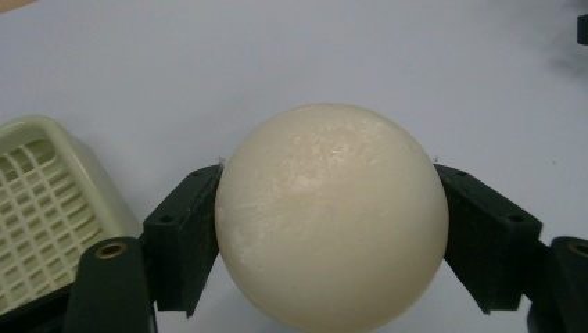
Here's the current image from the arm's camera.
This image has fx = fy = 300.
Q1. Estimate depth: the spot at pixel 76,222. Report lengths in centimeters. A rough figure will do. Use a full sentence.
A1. The camera sees the spot at pixel 76,222 at a depth of 16 cm.

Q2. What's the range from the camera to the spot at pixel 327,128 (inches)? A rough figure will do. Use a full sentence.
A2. The camera sees the spot at pixel 327,128 at a depth of 3 in.

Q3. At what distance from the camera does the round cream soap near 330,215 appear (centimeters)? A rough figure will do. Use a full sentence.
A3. From the viewpoint of this photo, the round cream soap near 330,215 is 7 cm away.

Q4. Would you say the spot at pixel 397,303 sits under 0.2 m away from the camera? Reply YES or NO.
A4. YES

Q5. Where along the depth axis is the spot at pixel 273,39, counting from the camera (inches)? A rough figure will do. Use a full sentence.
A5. From the lens, the spot at pixel 273,39 is about 10 in away.

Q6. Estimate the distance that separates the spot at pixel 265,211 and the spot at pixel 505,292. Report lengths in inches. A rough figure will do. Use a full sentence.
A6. The straight-line distance between the spot at pixel 265,211 and the spot at pixel 505,292 is 2 in.

